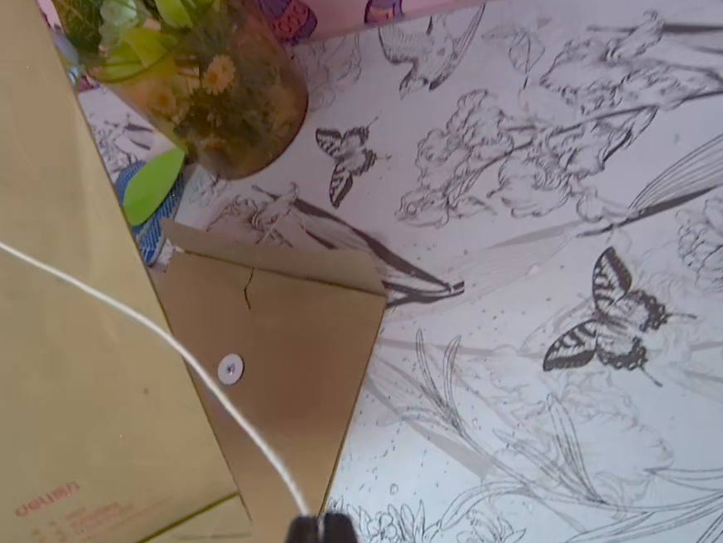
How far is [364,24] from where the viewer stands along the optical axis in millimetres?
622

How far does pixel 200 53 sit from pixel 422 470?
36.3 centimetres

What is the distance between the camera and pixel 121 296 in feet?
0.59

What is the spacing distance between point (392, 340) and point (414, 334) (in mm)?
18

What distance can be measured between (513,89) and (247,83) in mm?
237

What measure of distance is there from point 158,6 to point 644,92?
1.319ft

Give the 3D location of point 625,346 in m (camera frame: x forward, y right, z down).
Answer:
(0.372, 0.164, 0.042)

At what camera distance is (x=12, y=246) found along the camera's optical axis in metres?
0.16

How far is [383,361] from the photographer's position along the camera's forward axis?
0.43m

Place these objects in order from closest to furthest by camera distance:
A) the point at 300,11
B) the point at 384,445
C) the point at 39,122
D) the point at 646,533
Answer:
the point at 39,122
the point at 646,533
the point at 384,445
the point at 300,11

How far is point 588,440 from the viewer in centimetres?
36.1

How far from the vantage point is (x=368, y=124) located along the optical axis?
536 millimetres

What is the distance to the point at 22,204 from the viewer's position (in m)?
0.16

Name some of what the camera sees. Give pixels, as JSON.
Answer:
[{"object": "white string", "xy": [17, 253]}]

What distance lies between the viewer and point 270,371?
46.7 cm

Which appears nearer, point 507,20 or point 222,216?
point 507,20

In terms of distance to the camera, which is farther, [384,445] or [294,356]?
[294,356]

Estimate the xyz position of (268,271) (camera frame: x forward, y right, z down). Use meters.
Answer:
(0.506, -0.087, -0.001)
